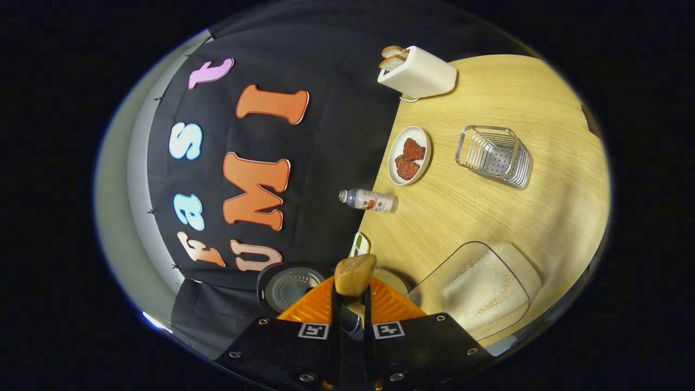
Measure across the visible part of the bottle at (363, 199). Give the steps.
True size ≈ 18.7 cm
Edge pixels: (338, 195), (396, 205)
Apparent size = √((396 − 338)² + (205 − 195)²) = 59 px
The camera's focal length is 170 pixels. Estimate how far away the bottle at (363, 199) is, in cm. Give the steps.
Depth = focal length × true size / apparent size = 170 × 18.7 / 59 = 53.9 cm
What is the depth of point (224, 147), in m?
0.56
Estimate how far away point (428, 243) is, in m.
0.39
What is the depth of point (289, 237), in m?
0.81
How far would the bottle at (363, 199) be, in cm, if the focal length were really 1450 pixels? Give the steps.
Depth = focal length × true size / apparent size = 1450 × 18.7 / 59 = 459.6 cm
